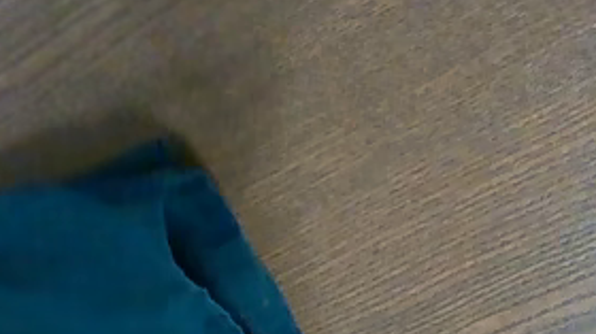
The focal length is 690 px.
From where the picture was taken, the spot at (201, 135) is about twenty-six centimetres away.
The camera depth at the spot at (116, 313) is twenty-seven centimetres.
Looking through the camera, the spot at (330, 271) is about twenty-five centimetres away.
Measured in 3D, the distance from the spot at (96, 169) to the spot at (201, 135) is four centimetres.
